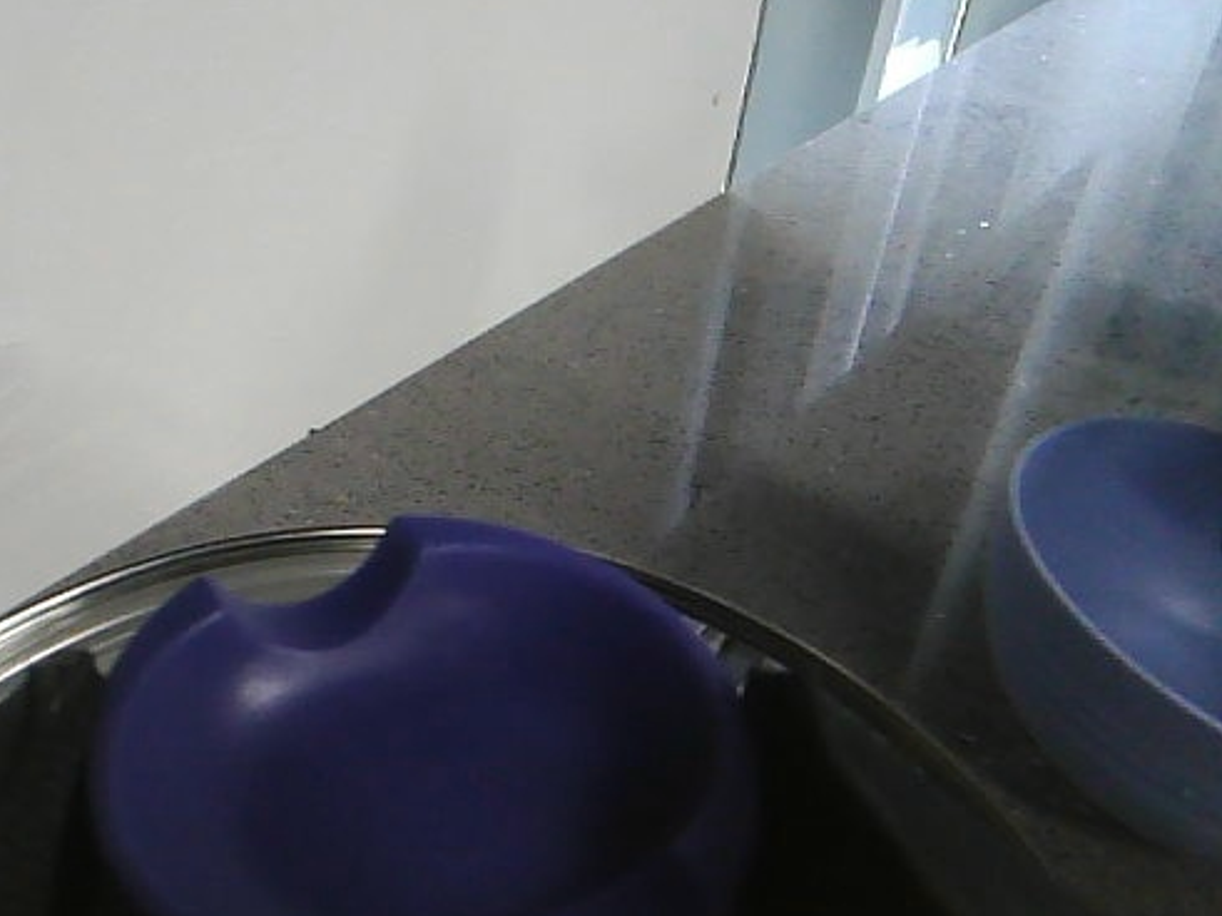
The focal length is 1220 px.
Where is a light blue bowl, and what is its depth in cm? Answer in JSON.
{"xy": [1106, 571], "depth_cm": 39.6}
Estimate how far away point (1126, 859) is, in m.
0.354
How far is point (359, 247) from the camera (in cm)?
48.8
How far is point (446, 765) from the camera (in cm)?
11.9
